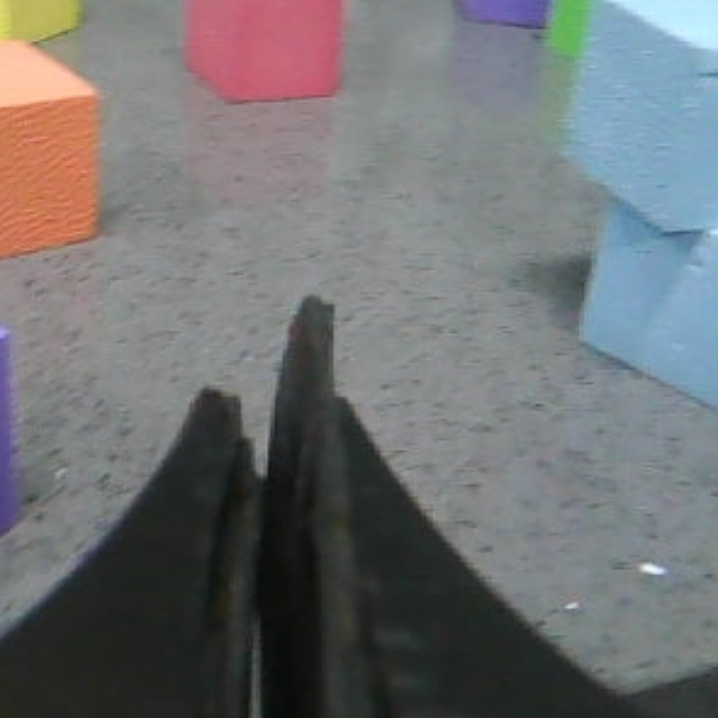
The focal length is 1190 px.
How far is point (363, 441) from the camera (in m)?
0.109
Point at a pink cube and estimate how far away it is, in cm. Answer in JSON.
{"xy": [264, 8], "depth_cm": 57.9}
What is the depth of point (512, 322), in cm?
42.7
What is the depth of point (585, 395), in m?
0.390
